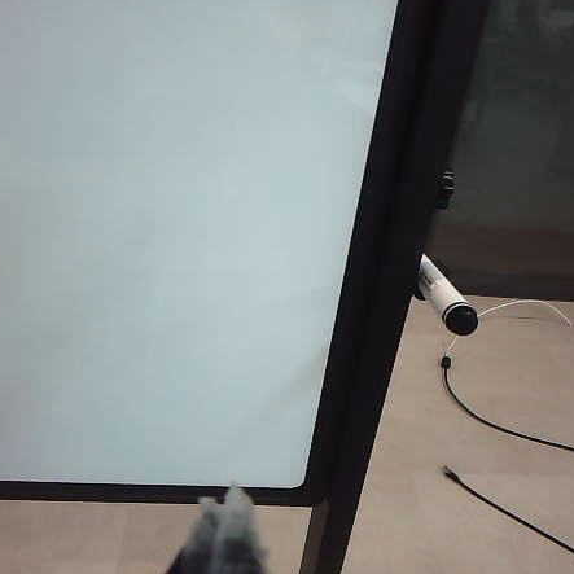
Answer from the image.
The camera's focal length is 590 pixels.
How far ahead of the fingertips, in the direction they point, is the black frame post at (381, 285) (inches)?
8.2 inches forward.

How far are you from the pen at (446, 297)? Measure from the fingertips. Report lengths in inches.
Around 8.4 inches to the pen at (446, 297).

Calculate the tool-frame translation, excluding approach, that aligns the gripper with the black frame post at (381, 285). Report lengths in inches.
The sideways and vertical offset from the gripper's axis to the black frame post at (381, 285) is 2.4 inches to the right and 3.1 inches down.

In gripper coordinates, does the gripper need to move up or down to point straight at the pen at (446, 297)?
In gripper coordinates, the vertical direction toward the pen at (446, 297) is down.

